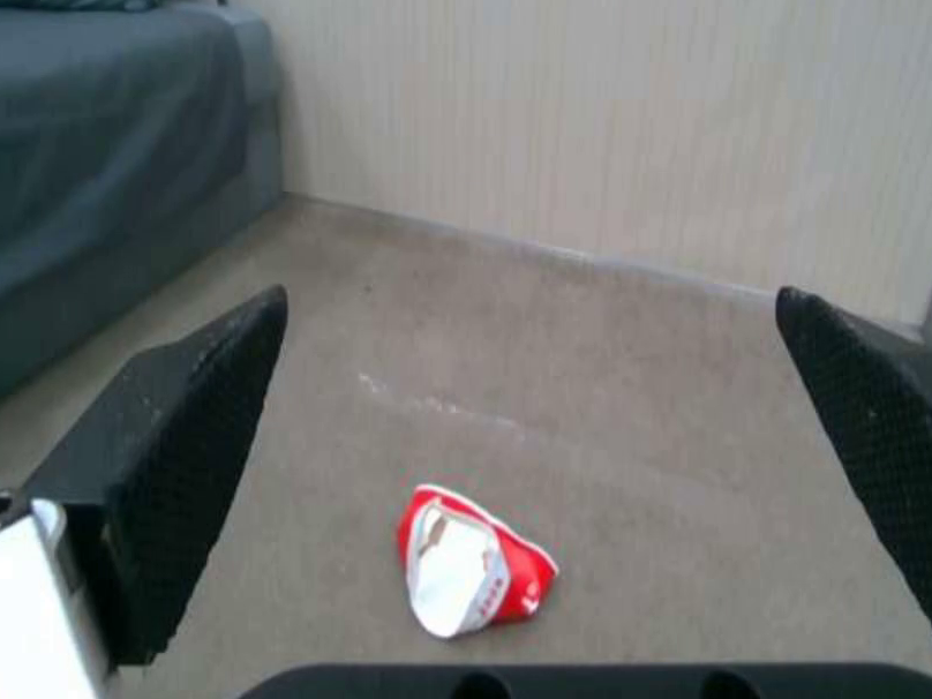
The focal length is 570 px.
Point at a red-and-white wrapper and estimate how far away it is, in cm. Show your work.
Position in the image: (472, 576)
Edge pixels: (396, 531), (526, 617)
Span in pixels = sqrt((526 - 396)^2 + (617 - 531)^2) = 156 px
Real span ≈ 14.5 cm
Depth = focal length * real span / span in pixels = 570 * 14.5 / 156 = 53.0 cm
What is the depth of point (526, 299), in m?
0.98
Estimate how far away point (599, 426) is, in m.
0.75
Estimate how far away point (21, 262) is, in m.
0.67
